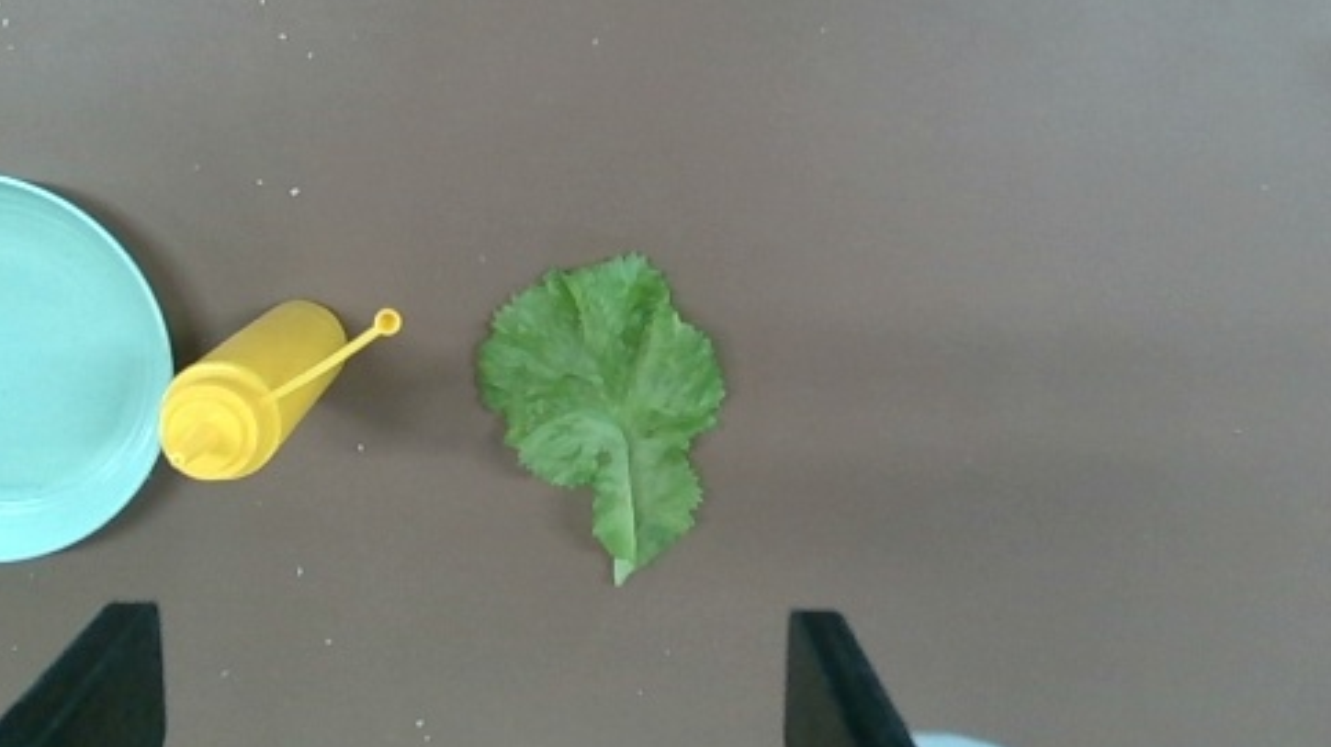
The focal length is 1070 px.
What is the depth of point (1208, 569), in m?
0.57
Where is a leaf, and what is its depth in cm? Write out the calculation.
Position in the image: (599, 379)
Edge pixels: (532, 287), (694, 510)
Span in the image = sqrt((694 - 532)^2 + (510 - 287)^2) = 276 px
Real span ≈ 14.4 cm
Depth = focal length * real span / span in the image = 1070 * 14.4 / 276 = 55.8 cm
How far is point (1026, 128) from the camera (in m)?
0.54
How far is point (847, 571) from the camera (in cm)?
56.8
